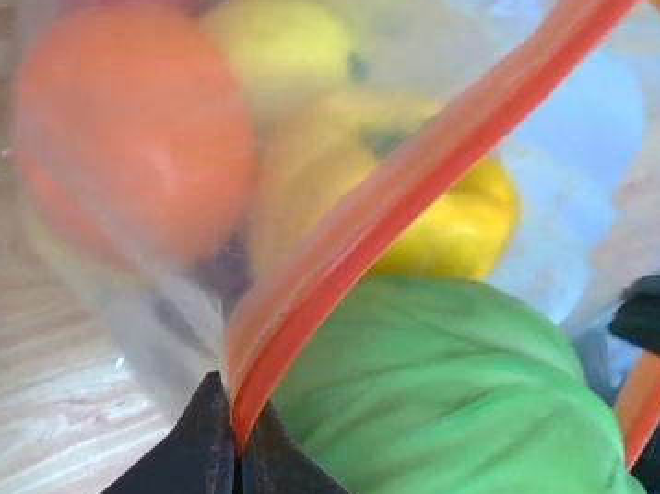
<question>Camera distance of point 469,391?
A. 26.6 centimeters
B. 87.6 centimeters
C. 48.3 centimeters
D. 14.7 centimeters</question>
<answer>D</answer>
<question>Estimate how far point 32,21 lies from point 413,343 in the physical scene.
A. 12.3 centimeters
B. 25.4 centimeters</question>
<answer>B</answer>
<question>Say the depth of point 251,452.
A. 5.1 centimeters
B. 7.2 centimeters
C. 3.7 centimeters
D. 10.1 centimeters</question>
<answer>D</answer>
